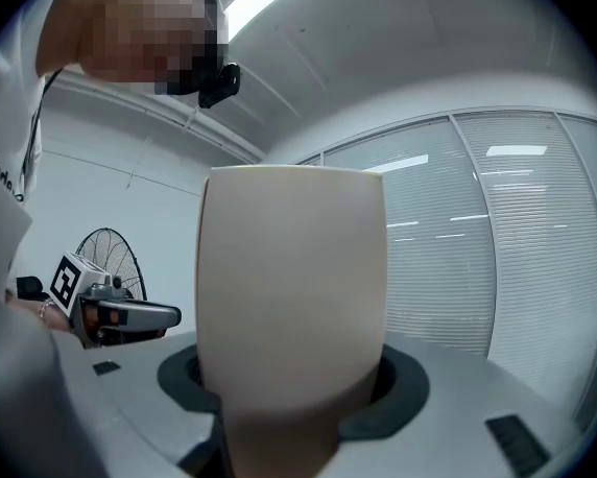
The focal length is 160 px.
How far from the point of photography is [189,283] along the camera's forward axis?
149.0 cm

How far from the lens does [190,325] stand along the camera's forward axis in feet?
4.587

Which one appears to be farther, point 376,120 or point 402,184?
point 376,120

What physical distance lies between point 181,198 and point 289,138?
1.506m

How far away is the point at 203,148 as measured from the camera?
5.969 feet

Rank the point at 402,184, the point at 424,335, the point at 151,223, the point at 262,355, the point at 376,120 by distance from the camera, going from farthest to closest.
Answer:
1. the point at 151,223
2. the point at 376,120
3. the point at 402,184
4. the point at 424,335
5. the point at 262,355

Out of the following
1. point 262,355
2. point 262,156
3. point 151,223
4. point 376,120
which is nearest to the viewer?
point 262,355

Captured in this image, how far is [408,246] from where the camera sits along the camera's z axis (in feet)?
2.828

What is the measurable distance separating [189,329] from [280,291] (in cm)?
203.9

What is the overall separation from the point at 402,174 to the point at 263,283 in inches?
48.98

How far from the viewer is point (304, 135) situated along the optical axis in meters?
1.626

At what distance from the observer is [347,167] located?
1229 mm

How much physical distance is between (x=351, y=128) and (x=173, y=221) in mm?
2067

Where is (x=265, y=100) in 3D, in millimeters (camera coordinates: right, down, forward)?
(-464, -2093, 1902)

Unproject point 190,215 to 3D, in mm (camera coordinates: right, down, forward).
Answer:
(-1272, -284, 1616)

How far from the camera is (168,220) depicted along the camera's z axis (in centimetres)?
141.2

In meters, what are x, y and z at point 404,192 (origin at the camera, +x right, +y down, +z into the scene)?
(0.705, -0.308, 0.927)

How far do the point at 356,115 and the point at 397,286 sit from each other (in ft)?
5.018

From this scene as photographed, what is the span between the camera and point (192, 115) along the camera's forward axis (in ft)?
3.820

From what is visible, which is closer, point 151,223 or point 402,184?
point 402,184

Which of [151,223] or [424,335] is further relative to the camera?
[151,223]

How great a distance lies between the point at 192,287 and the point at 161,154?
1.639 metres

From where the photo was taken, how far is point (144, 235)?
1.195 m
